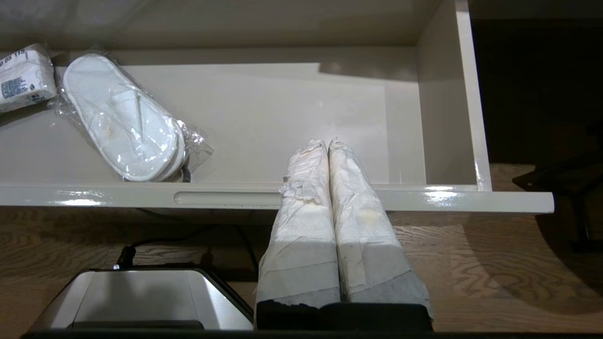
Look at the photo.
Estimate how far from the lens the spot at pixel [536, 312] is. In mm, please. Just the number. 826
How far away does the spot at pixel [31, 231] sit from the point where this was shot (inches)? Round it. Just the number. 35
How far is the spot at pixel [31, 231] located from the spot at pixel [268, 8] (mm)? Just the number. 929
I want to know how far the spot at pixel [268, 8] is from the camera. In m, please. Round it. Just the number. 0.46
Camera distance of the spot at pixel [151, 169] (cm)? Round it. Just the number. 46
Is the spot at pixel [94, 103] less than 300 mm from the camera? No.
